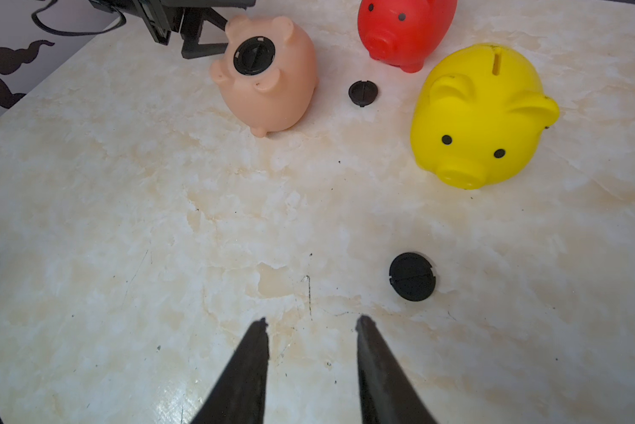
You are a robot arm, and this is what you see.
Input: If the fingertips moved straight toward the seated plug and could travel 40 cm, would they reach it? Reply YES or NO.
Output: YES
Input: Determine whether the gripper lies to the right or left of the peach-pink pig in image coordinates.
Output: right
